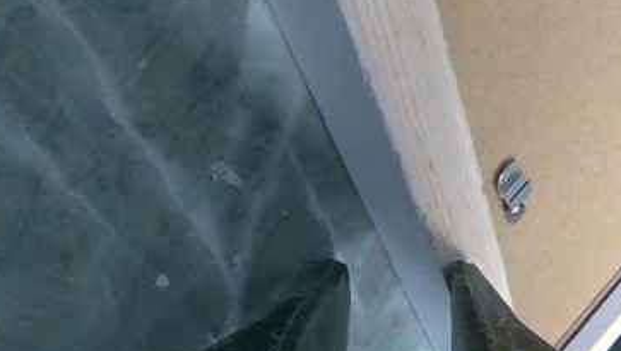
Question: Is point 52,154 more than 8.9 in from where the picture was taken? Write 1 for yes and 0 for no.
Answer: 0

Question: Estimate the distance from the camera to point 445,322.
Answer: About 6.7 in

Question: Would you say point 620,21 or point 418,88 is farther from the camera?
Answer: Point 620,21

Question: Which object lies further away from the lens, point 339,206 or point 378,86?
Answer: Point 339,206

Question: I'd like the distance from the camera to point 431,273.
Answer: About 5.8 in

Question: How far apart are point 418,88 and point 339,206 in real space, point to point?
Answer: About 1.6 in

